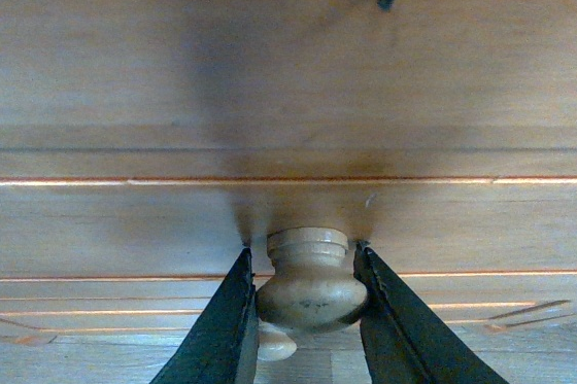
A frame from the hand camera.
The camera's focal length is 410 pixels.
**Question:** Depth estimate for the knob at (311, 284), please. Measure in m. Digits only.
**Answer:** 0.076

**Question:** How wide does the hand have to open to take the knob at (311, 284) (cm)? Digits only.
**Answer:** 1.7

